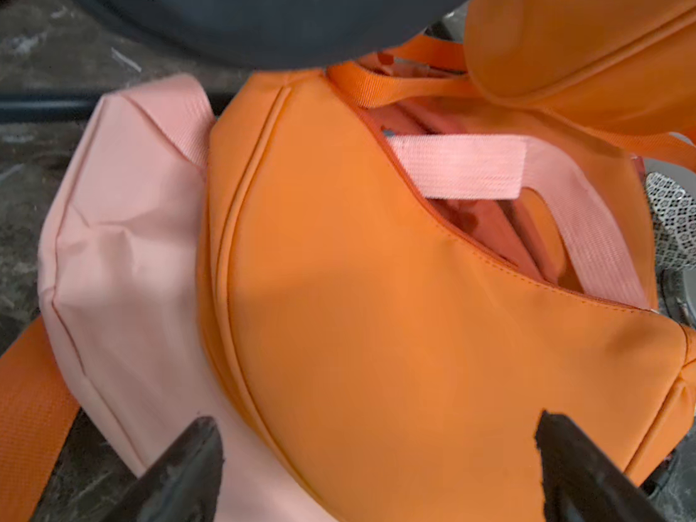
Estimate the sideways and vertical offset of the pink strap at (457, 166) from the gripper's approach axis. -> right by 0.054 metres and down by 0.021 metres
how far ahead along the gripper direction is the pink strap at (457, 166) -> 0.201 metres
